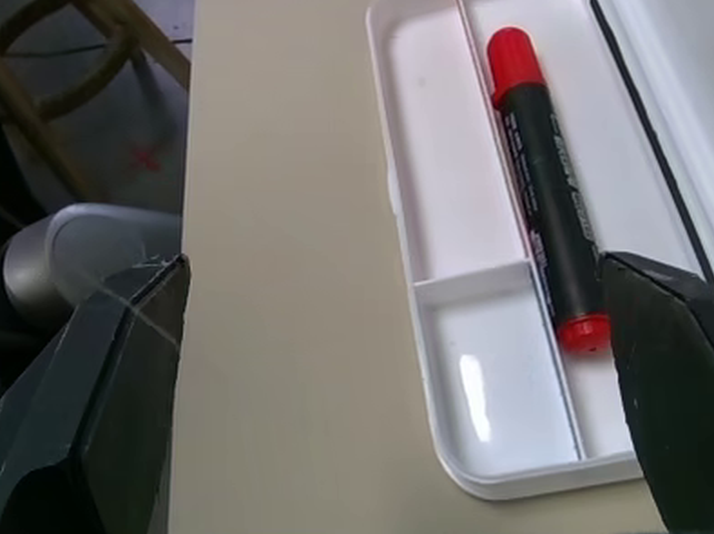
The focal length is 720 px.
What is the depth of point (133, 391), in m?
0.093
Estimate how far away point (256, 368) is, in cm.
23.7
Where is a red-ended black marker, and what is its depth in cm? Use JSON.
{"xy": [564, 248], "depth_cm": 20.8}
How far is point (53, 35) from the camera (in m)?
1.596
